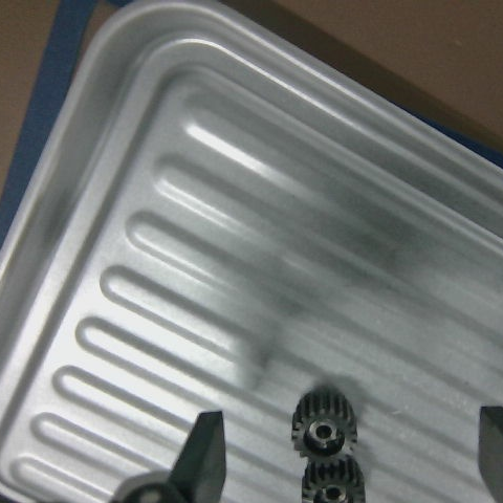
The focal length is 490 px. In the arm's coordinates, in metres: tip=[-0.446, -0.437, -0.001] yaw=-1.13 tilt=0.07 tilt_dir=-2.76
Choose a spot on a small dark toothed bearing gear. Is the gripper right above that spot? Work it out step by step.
Small dark toothed bearing gear: pixel (323, 428)
Spot straight below the gripper: (349, 426)
Error right in the picture ≈ -0.009 m
Error up in the picture ≈ 0.000 m
Picture right, in the arm's axes = (cos(yaw), sin(yaw)) = (cos(-1.13), sin(-1.13)) = (0.427, -0.904)
Picture up, in the arm's axes = (-sin(yaw), cos(yaw)) = (0.904, 0.427)
Move = error right * picture right + error up * picture up = -0.009 * (0.427, -0.904) + 0.000 * (0.904, 0.427) = (-0.004, 0.008) m
New position = tip + move = (-0.446, -0.437) + (-0.004, 0.008) = (-0.450, -0.429) m
Length of the move = sqrt((-0.004)^2 + 0.008^2) = 0.009 m
Lined up (within 0.02 m)? 0.009 < 0.02, so yes
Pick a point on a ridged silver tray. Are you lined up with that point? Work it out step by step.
Ridged silver tray: pixel (186, 210)
Spot straight below the gripper: (349, 426)
Error right in the picture ≈ -0.051 m
Error up in the picture ≈ 0.072 m
Picture right, in the arm's axes = (cos(yaw), sin(yaw)) = (cos(-1.13), sin(-1.13)) = (0.427, -0.904)
Picture up, in the arm's axes = (-sin(yaw), cos(yaw)) = (0.904, 0.427)
Move = error right * picture right + error up * picture up = -0.051 * (0.427, -0.904) + 0.072 * (0.904, 0.427) = (0.043, 0.077) m
New position = tip + move = (-0.446, -0.437) + (0.043, 0.077) = (-0.403, -0.360) m
Length of the move = sqrt(0.043^2 + 0.077^2) = 0.088 m
Lined up (within 0.02 m)? 0.088 >= 0.02, so no
